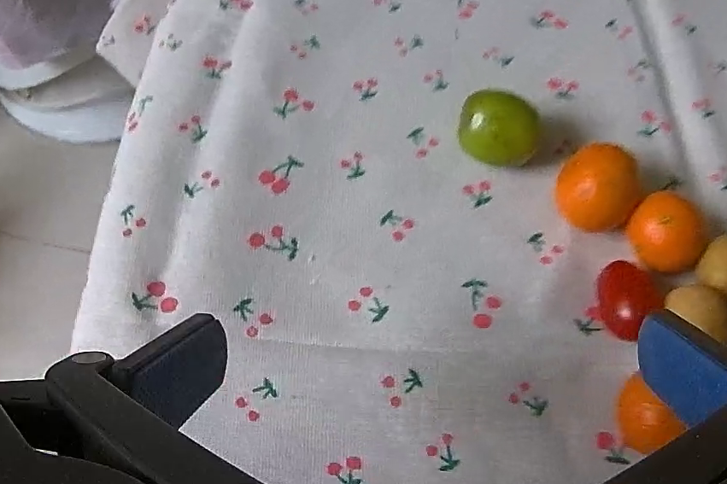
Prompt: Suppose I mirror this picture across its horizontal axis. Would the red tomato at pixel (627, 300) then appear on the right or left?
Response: Right.

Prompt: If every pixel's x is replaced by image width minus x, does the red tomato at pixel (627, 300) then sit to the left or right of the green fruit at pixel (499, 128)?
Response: Left.

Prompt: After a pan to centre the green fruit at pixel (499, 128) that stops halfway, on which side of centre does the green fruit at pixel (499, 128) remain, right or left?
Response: Right.

